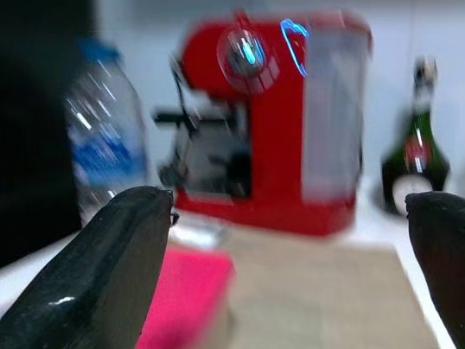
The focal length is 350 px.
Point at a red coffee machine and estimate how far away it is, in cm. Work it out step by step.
Pixel: (273, 117)
Edges: (251, 226), (268, 15)
Apparent span = √((268 - 251)² + (226 - 15)²) = 212 px
Actual span ≈ 25.7 cm
Depth = focal length · actual span / apparent span = 350 · 25.7 / 212 = 42.4 cm
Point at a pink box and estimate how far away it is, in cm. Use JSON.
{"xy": [182, 303], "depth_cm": 17.9}
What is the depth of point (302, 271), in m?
0.368
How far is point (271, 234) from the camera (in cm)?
44.4
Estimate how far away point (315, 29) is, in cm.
40.3
